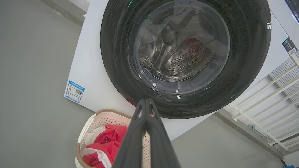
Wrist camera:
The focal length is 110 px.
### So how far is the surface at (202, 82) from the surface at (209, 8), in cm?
23

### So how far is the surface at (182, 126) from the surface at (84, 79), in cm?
46

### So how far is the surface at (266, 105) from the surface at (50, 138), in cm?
179

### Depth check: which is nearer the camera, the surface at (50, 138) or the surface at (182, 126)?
surface at (50, 138)

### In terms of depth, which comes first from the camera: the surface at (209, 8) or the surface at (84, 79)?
surface at (209, 8)

